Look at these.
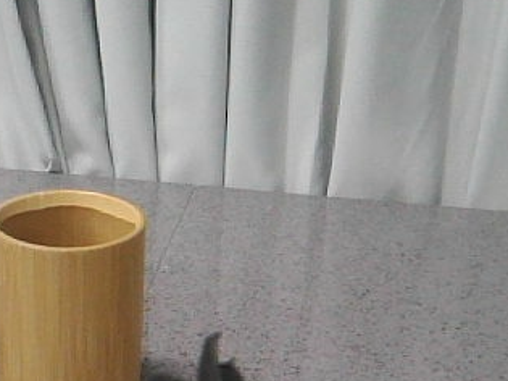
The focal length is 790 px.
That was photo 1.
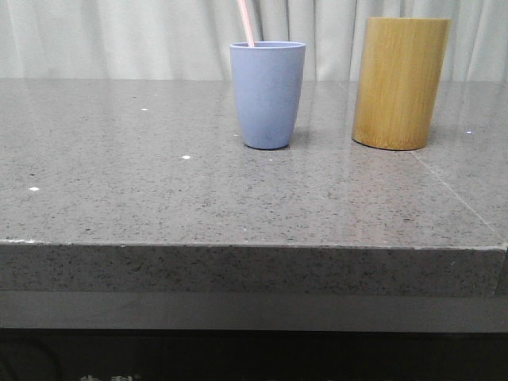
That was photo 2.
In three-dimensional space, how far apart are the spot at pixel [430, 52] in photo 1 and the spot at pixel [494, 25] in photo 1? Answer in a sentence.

The distance of the spot at pixel [430, 52] in photo 1 from the spot at pixel [494, 25] in photo 1 is about 2.4 inches.

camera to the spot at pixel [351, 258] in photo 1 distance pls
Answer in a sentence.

The spot at pixel [351, 258] in photo 1 lies at roughly 27.4 inches from the camera.

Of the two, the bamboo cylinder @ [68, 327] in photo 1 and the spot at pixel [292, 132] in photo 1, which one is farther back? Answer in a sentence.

Of the pair the bamboo cylinder @ [68, 327] in photo 1 and the spot at pixel [292, 132] in photo 1, the one farther out is the spot at pixel [292, 132] in photo 1.

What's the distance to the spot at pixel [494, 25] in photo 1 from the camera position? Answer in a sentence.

The spot at pixel [494, 25] in photo 1 lies at roughly 30.2 inches from the camera.

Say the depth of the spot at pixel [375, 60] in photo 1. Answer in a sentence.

In camera coordinates, the spot at pixel [375, 60] in photo 1 has a depth of 30.6 inches.

